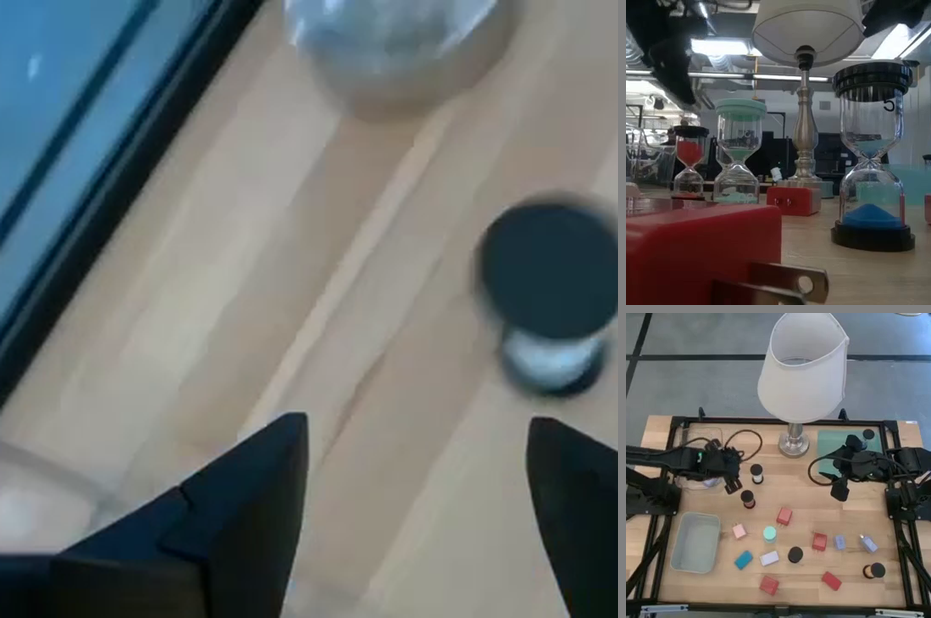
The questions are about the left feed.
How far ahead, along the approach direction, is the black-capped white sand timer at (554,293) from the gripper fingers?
~7.2 centimetres
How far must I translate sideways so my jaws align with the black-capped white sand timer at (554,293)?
4.6 centimetres right
